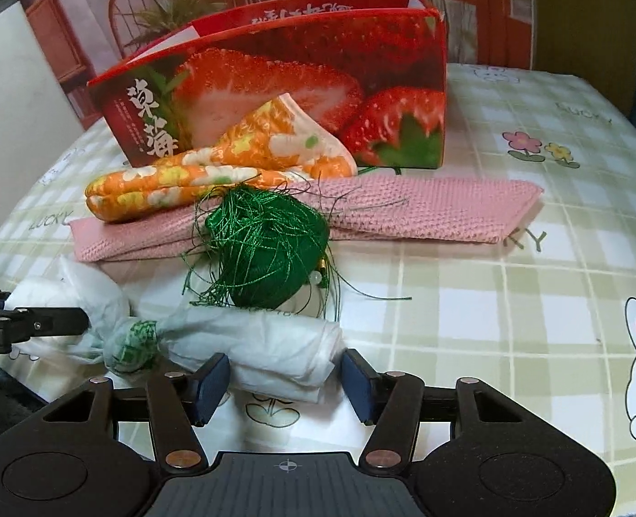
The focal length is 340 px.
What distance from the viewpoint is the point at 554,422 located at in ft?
0.41

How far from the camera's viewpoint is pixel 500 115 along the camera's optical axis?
1.031ft

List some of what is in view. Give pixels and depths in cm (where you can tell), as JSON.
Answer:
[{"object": "pink knitted cloth", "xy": [414, 212], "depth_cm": 20.2}, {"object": "green-printed knot", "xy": [136, 344], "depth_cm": 15.9}, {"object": "green thread ball", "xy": [268, 248]}]

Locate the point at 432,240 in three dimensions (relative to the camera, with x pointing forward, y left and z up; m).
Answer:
(0.215, -0.076, 0.013)

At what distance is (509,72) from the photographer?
0.41 metres

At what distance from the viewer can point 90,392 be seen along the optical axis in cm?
7.0

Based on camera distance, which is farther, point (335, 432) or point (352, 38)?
point (352, 38)

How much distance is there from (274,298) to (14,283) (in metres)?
0.33

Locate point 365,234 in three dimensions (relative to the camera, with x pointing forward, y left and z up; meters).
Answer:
(0.219, -0.031, 0.016)

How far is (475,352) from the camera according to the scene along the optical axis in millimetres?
162

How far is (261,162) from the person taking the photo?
0.24m

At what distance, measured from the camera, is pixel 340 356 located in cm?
15.3

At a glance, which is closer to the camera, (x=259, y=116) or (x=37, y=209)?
(x=259, y=116)

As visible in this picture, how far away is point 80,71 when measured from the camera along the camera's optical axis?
0.70m

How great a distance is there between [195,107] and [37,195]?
374mm

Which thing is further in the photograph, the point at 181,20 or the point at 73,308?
the point at 181,20

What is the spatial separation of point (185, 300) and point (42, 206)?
36.0 cm

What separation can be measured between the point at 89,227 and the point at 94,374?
0.13 meters
